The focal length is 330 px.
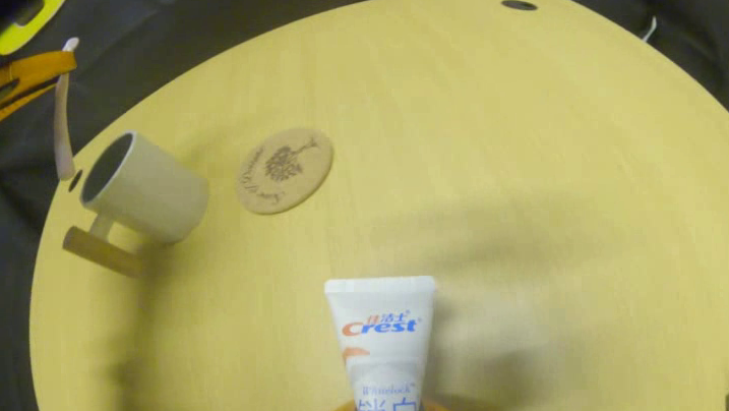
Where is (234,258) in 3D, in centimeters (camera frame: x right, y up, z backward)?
(-10.4, -4.4, -24.3)

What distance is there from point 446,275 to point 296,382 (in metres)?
0.124

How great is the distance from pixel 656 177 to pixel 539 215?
0.112 m

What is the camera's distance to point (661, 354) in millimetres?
113

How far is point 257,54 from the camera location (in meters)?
0.451

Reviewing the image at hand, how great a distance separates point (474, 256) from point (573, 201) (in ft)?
0.269

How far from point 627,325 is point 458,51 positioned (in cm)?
32.0

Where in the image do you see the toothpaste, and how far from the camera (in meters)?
(380,349), 0.111 meters

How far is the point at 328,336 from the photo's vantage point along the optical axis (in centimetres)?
18.7

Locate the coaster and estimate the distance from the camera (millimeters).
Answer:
[284, 170], 270 millimeters

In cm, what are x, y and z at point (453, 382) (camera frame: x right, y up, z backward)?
(4.9, -10.9, -15.0)

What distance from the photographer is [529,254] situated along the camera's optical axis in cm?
17.6

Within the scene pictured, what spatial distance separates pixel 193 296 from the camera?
239 millimetres

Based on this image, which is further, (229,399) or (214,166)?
(214,166)

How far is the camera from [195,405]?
18.6 centimetres

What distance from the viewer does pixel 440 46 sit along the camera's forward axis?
0.319m

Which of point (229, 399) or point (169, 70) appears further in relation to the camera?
point (169, 70)

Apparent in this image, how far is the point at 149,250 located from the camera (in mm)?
289

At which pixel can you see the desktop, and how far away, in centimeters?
(550, 208), 18.7 centimeters

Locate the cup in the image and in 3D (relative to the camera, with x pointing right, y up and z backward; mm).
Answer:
(140,194), at (-174, 21, -213)

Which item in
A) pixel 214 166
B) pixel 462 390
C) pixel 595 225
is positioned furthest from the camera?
pixel 214 166
